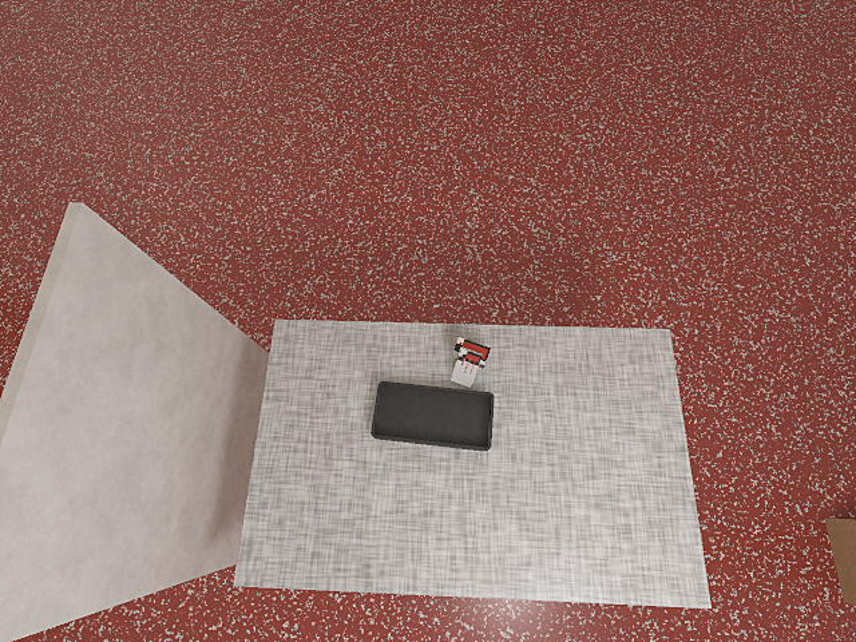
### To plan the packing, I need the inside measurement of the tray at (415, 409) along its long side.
237 mm

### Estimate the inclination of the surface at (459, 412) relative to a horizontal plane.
0°

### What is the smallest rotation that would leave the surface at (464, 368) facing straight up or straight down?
51°

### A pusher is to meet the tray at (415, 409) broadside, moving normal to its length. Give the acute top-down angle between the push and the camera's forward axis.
6°

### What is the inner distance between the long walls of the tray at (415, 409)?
108 mm

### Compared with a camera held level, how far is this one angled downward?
70°

